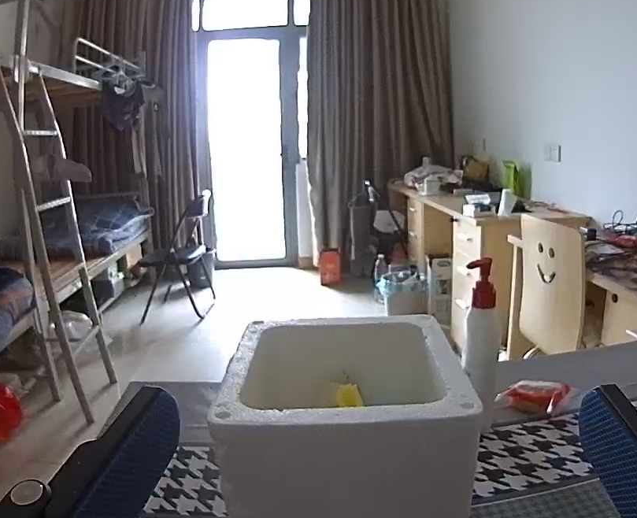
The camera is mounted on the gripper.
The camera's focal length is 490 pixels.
Now find how far the spot at pixel (257, 187) is from the spot at pixel (592, 151). (in centimetres) Answer in a sentence. It comes to 272cm.
What distance separates the spot at pixel (52, 57) from the camera (centimetres)? Tell me briefly. Roughly 346cm from the viewpoint.
So how far away from us is the spot at pixel (592, 151) in this picture (centimetres)? Tell me briefly. Estimated at 187cm.
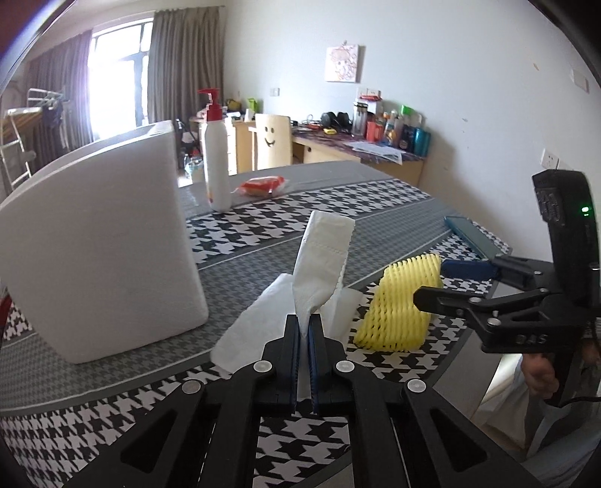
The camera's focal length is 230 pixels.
Now find how far the spot at pixel (363, 343) is from the spot at pixel (158, 276). (in centimetres) Answer in a sentence. It comes to 17cm.
What distance separates the spot at pixel (470, 116) from the camera (centimetres)? Tell me briefly. Roughly 72cm from the viewpoint.
So how far away from us is the spot at pixel (261, 411) in this picture (centimetres)? Tell me briefly. Estimated at 6cm.
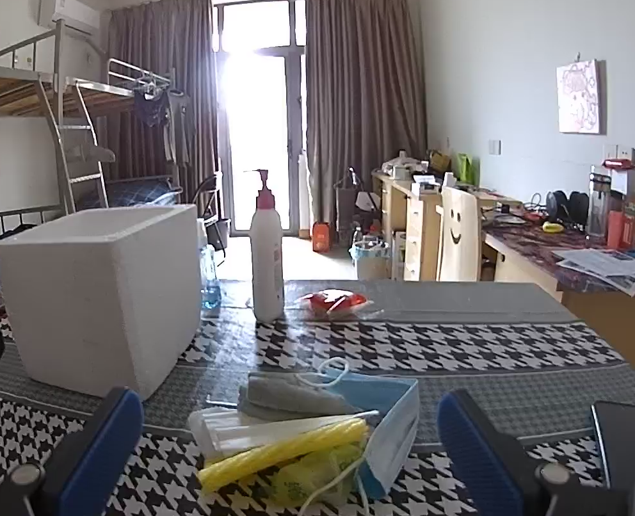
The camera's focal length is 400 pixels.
Now find how far the spot at pixel (374, 237) is from the spot at pixel (166, 134). (in centimetres) Answer in a sentence. It comes to 212cm.
What distance separates the spot at pixel (29, 32) from the camera (centimetres)? Tell me briefly. Roughly 225cm from the viewpoint.
So how far away from us is the spot at pixel (155, 140) in this picture (centimetres)? Tell me briefly. Estimated at 372cm.
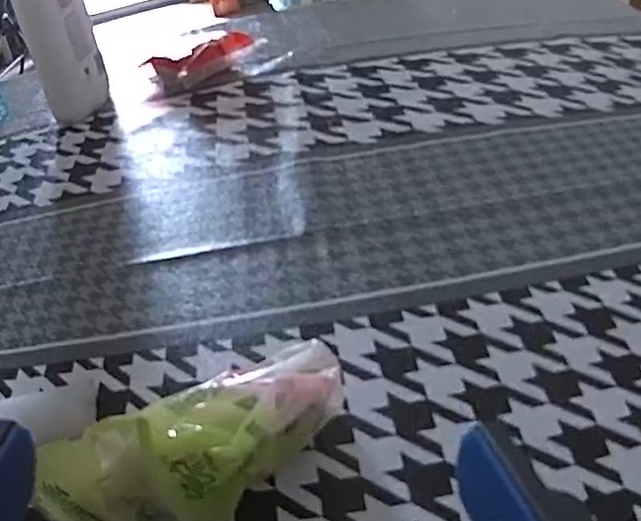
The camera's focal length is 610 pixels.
Now find how far the spot at pixel (333, 136) is from the spot at pixel (80, 220). (in centimetres) Answer in a sentence. It comes to 14cm.
What distance separates the spot at pixel (521, 311) from the camera (centimetres)? Tell me briefly. Roughly 20cm from the viewpoint.
So how far away from us is the spot at pixel (613, 305) in this picture (centimetres)? Tell me briefly. Estimated at 20cm.
